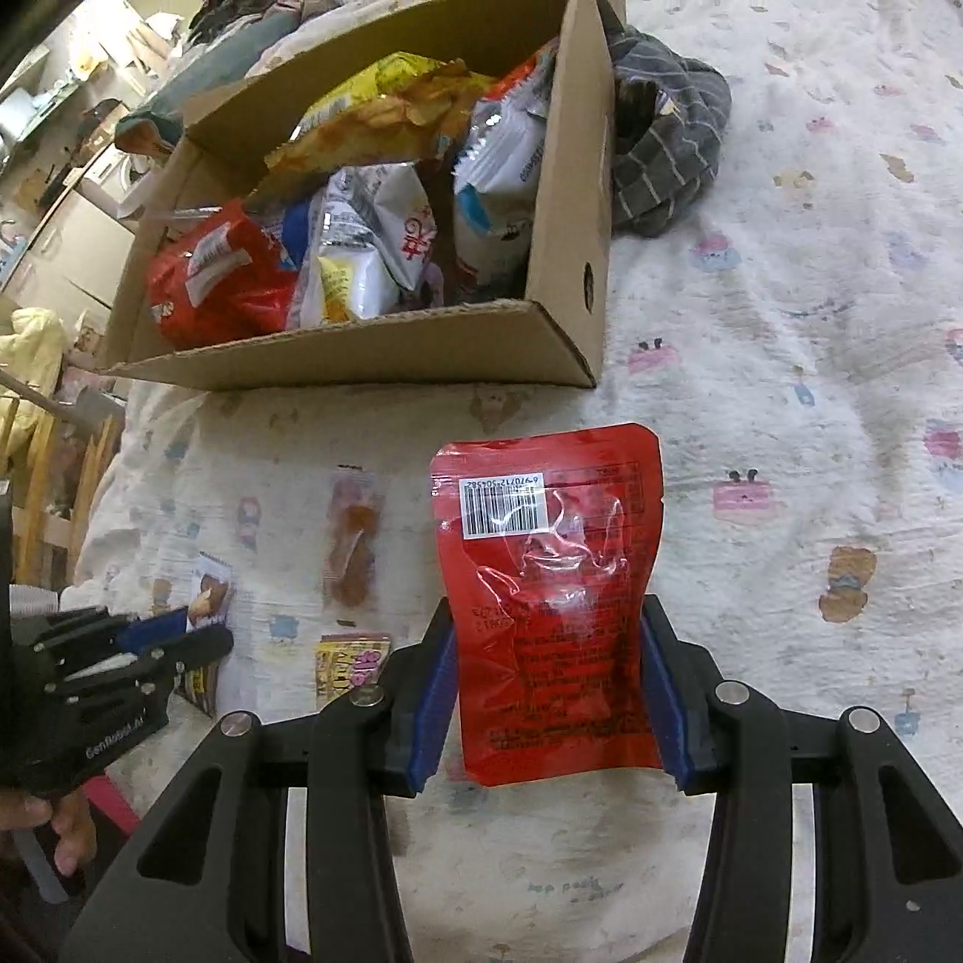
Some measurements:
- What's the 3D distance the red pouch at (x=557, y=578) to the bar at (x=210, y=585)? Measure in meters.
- about 0.22 m
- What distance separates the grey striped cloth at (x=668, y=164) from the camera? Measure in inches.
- about 7 in
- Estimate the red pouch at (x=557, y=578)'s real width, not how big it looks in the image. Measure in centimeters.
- about 5 cm
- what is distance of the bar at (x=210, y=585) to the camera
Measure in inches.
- about 8 in
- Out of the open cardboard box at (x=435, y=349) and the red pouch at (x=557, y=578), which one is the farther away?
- the open cardboard box
